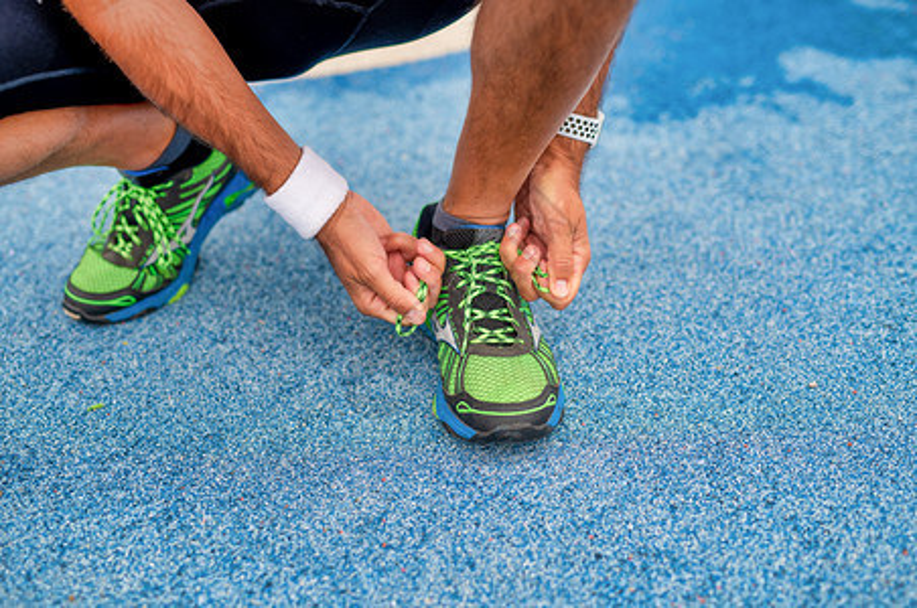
The distance from the camera to the shoe sole at pixel (189, 262) exceeds that to the spot at (124, 15) by 25.2 cm.
Judging by eye, the white wristband at pixel (309, 195) is 68.5 cm from the camera.
The running shoe at pixel (487, 343) sits 75.5 cm from the camera.
The depth at the spot at (751, 353) is 79.4 cm.
